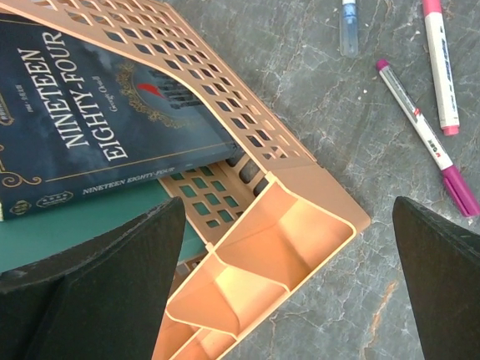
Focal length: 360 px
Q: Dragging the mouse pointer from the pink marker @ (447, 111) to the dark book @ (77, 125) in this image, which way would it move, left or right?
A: left
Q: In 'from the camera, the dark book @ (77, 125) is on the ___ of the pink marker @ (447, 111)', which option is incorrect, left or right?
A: right
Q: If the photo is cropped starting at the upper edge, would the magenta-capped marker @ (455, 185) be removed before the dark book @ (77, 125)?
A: no
